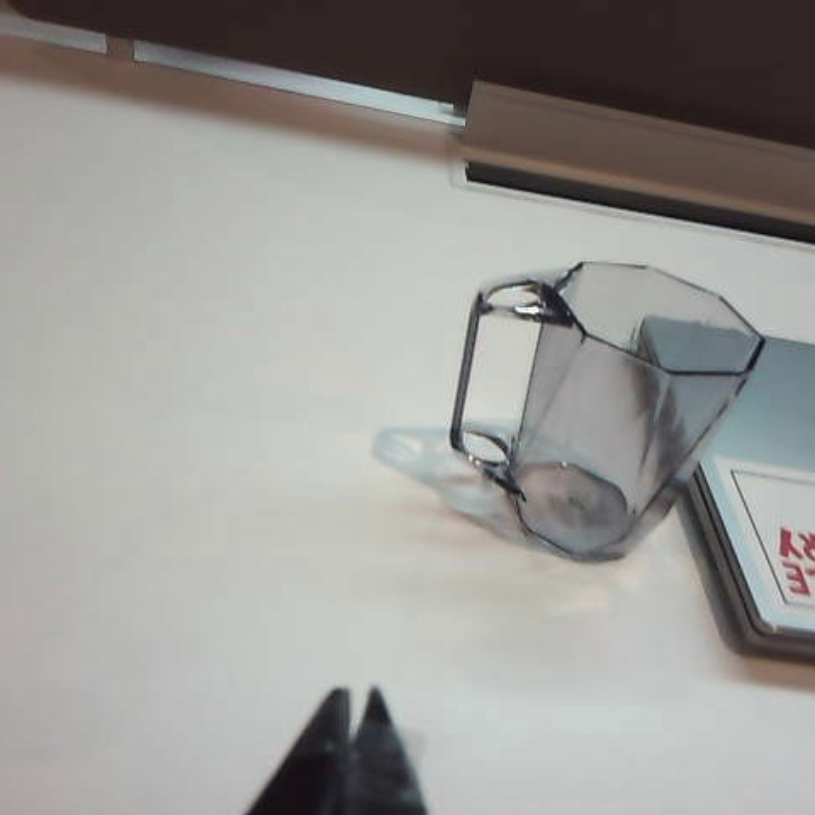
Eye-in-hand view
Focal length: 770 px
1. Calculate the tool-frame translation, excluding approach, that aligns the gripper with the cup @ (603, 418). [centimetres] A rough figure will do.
Move 7 cm right and 6 cm down.
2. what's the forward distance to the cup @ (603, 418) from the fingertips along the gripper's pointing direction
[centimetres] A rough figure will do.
Approx. 18 cm.
